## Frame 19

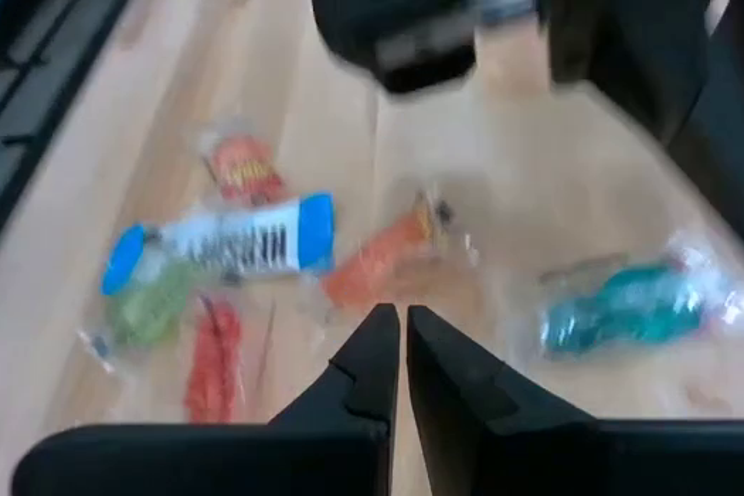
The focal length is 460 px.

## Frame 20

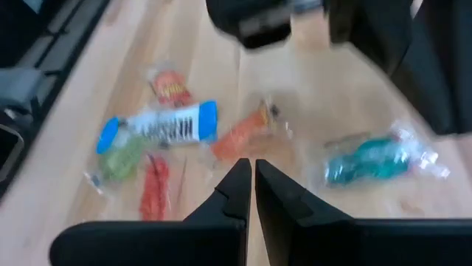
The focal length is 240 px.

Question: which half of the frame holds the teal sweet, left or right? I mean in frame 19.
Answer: Right

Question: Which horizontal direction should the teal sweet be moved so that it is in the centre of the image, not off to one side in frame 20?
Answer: Left

